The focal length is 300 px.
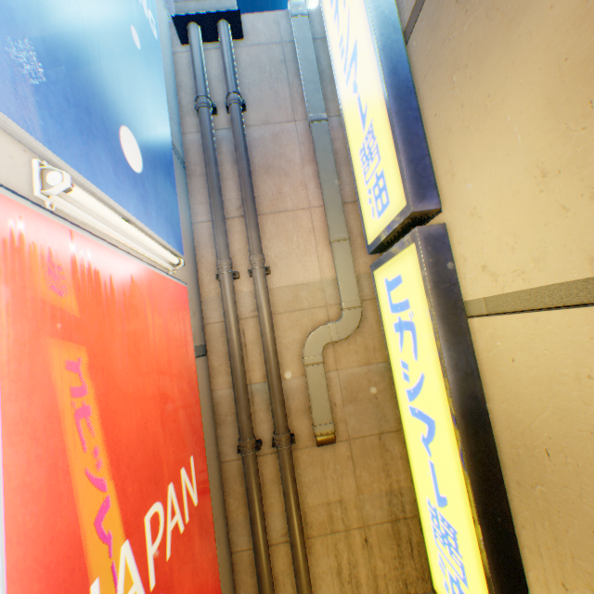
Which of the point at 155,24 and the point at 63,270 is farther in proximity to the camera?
the point at 155,24

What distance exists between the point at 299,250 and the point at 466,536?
157 inches

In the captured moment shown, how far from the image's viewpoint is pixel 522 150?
2014 millimetres

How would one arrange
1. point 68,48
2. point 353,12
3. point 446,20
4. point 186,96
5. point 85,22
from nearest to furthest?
point 68,48, point 85,22, point 446,20, point 353,12, point 186,96

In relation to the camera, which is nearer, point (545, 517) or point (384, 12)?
point (545, 517)

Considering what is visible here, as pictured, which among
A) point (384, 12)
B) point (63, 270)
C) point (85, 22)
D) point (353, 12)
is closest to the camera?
point (63, 270)

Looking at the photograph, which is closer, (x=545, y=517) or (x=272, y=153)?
(x=545, y=517)

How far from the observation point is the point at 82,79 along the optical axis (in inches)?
82.0

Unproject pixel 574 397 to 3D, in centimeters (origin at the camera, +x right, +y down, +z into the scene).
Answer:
(178, 64, 190)

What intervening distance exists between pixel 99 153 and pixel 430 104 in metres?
3.01

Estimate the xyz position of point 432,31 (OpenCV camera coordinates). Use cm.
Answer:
(126, -246, 275)

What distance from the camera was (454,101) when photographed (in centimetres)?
261

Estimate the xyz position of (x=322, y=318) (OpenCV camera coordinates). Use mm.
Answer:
(403, 345, 4691)

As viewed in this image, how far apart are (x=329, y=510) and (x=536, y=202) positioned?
15.0 ft

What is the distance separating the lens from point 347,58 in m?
4.23

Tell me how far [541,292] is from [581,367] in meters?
0.51

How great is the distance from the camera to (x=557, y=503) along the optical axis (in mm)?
2156

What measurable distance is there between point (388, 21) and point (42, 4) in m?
3.23

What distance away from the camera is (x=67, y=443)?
1463mm

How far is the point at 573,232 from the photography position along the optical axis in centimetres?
176

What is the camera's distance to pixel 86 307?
1764mm

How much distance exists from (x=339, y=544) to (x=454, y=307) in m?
3.84

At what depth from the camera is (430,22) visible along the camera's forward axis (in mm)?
2773
